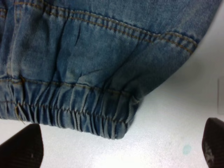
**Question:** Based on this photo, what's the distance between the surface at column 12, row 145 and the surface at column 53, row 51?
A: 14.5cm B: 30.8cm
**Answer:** A

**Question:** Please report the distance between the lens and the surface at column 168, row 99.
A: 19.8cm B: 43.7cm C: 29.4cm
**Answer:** A

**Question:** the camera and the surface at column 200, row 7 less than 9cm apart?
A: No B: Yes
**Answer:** A

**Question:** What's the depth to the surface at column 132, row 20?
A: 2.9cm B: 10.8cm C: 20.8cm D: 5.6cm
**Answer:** C

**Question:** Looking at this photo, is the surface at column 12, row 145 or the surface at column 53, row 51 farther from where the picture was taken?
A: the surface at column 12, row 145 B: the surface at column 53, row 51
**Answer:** B

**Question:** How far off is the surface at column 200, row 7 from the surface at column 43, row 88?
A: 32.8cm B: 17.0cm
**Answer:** B

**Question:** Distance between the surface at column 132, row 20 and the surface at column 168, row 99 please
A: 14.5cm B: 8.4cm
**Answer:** B

